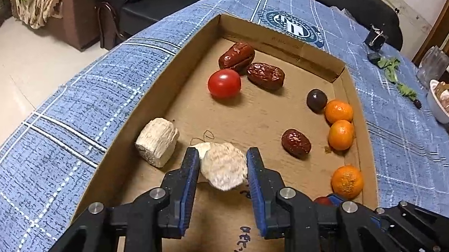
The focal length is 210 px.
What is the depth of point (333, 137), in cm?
19.0
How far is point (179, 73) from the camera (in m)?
0.198
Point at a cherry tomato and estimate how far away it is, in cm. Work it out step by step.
Pixel: (225, 83)
Edges: (207, 83), (240, 83)
Size in the image = 240 - 207 = 33 px
Actual size ~ 3.2 cm
Depth = focal length * actual size / size in the image = 210 * 3.2 / 33 = 20.4 cm
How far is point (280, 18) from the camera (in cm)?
41.6
